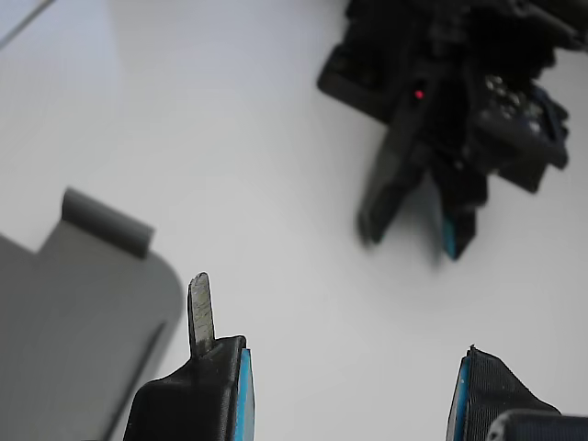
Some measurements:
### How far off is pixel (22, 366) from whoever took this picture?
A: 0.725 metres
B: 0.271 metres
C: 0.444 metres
B

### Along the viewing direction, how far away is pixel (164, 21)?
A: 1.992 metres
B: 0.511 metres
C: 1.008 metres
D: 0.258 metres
B

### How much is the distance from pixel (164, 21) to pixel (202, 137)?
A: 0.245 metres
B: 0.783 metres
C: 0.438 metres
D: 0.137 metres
D

